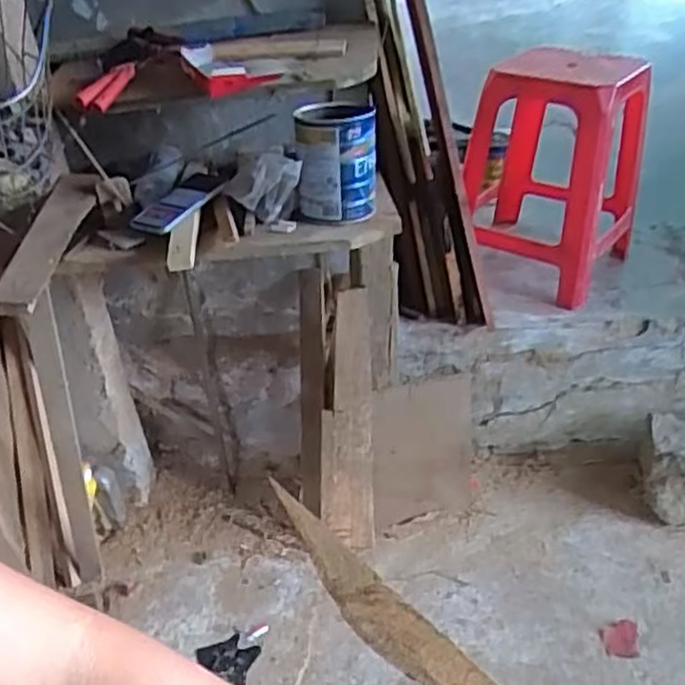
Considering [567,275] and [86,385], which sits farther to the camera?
[567,275]

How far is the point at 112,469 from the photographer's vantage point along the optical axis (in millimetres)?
1564

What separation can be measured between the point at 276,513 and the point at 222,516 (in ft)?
0.404

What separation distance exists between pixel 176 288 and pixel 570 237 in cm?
85.9

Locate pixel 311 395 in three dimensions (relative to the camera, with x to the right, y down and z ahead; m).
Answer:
(-0.064, 0.110, 1.531)

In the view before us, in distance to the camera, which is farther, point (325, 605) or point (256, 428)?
point (256, 428)

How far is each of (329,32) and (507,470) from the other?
3.376 feet

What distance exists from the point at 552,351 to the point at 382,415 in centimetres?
40.9

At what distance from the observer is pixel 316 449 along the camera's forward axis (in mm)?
1541

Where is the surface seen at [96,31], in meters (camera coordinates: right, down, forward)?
(-0.456, -0.573, 1.381)

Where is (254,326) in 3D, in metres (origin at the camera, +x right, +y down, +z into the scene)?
(-0.199, -0.036, 1.662)

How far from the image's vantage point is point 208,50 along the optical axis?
1243 millimetres

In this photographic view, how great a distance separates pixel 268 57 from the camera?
3.840 ft

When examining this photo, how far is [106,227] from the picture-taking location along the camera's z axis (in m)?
1.222

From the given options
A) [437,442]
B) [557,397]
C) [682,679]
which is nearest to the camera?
[682,679]

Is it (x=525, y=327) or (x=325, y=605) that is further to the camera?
(x=525, y=327)

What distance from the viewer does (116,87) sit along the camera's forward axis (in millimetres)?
1143

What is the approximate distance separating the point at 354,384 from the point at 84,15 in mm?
852

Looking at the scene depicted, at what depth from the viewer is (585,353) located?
1660 millimetres

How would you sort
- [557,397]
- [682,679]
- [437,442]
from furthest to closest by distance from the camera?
[557,397], [437,442], [682,679]

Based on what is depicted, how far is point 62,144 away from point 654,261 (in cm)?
134.9

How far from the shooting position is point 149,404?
1677 mm

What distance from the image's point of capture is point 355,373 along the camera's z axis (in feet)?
4.818
